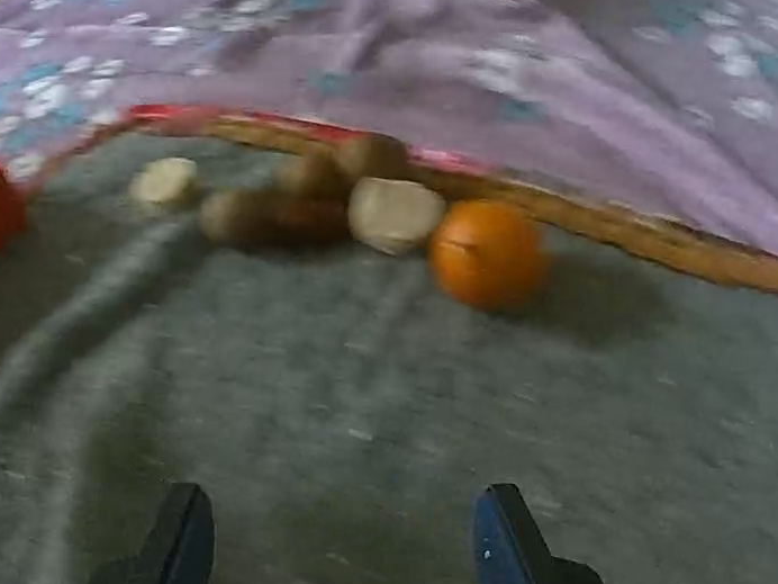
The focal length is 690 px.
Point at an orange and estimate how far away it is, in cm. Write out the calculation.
Location: (485, 246)
Opposite edges: (431, 255), (544, 255)
Apparent span = 544 − 431 = 113 px
True span ≈ 3.6 cm
Depth = focal length × true span ÷ apparent span = 690 × 3.6 ÷ 113 = 22.0 cm
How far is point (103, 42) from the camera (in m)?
0.416
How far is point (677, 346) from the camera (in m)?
0.205
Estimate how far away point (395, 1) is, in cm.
37.6
